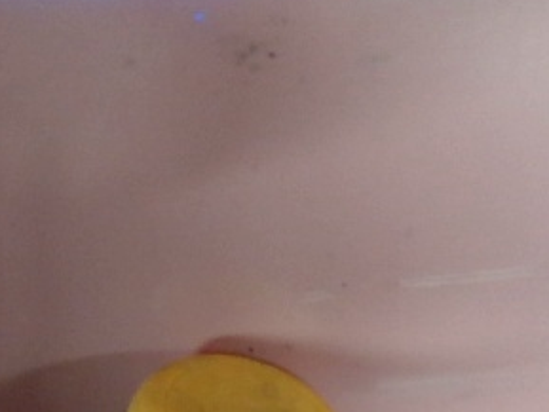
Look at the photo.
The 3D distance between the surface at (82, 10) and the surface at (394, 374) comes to 8 cm.
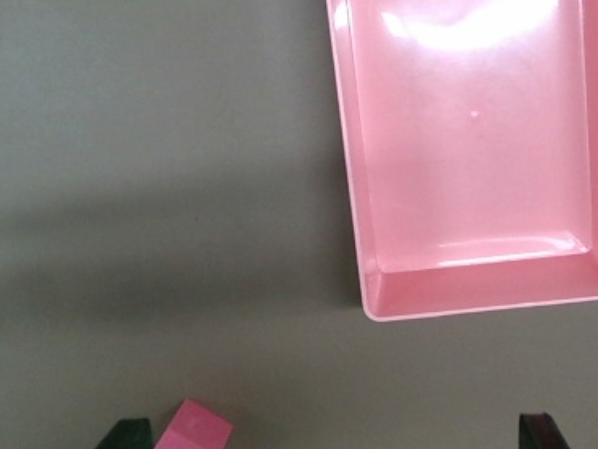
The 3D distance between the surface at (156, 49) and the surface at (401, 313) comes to 34 cm.
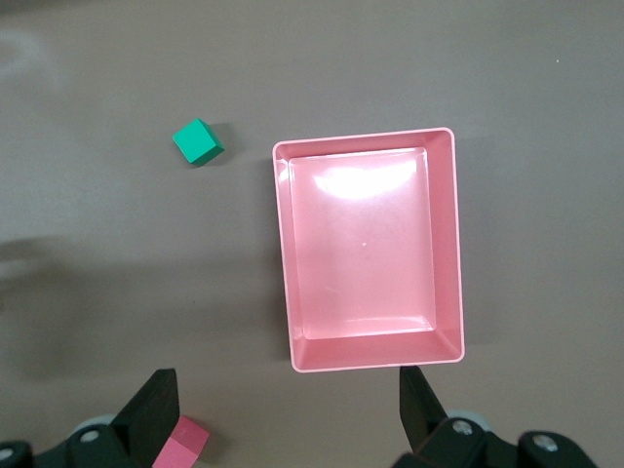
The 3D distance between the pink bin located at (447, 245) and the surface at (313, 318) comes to 24 cm.
